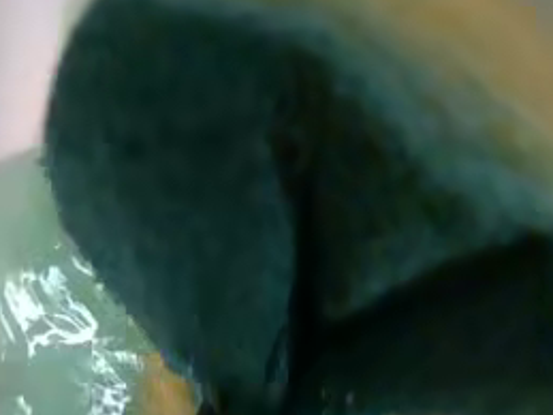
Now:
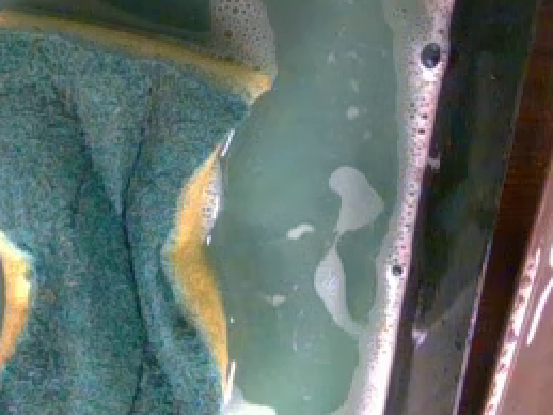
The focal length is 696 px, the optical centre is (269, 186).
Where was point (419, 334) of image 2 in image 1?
out of view
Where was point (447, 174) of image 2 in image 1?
out of view
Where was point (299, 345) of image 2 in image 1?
out of view
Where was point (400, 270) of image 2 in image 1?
out of view
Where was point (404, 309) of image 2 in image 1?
out of view
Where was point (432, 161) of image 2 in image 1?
out of view
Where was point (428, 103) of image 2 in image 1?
out of view
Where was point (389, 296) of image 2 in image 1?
out of view
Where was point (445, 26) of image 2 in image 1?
out of view
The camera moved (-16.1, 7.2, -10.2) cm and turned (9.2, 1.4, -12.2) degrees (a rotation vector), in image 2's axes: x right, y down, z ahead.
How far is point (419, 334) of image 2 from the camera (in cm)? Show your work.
Match in image 1: out of view, so can't triangulate
Depth by eye: about 20.0 cm
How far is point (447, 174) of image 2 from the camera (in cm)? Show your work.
Match in image 1: out of view, so can't triangulate
Depth by eye: about 18.8 cm
